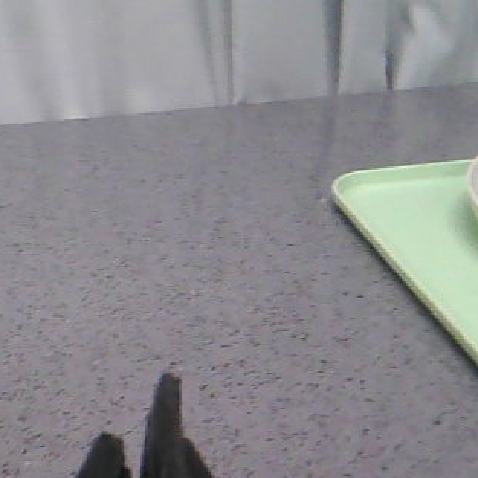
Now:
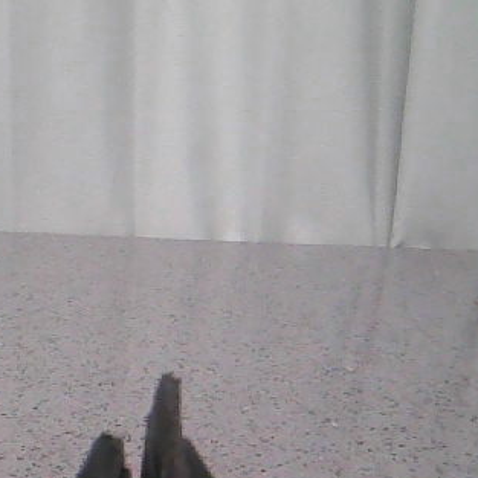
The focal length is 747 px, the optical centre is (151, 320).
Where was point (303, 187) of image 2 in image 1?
[138, 51]
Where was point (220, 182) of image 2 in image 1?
[50, 56]
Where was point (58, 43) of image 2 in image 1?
out of view
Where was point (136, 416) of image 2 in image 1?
out of view
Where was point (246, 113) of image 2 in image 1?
out of view
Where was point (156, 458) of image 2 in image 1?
on the gripper
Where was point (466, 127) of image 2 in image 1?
out of view
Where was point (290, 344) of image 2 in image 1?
[137, 265]
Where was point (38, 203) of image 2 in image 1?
out of view
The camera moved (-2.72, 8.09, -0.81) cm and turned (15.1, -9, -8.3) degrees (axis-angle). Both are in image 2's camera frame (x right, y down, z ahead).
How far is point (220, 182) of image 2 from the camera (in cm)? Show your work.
In image 1: (50, 56)
Lens distortion: small
Without the rotation = (50, 56) rotated by (-15.1, 9, 8.3) degrees = (193, 261)
Shift in y = 261 - 182 = 79 px
Pixels from centre = 261 - 320 = -59 px
Depth = (focal length × move down - pixels from centre × move ahead) / shift = (747 × 8.09 - (-59) × (-0.81)) / 79 = (6043.23 - 47.79) / 79 = 5995.44 / 79 = 75.9 cm
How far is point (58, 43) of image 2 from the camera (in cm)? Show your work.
In image 1: out of view, so can't triangulate
Depth ≈ 70.2 cm
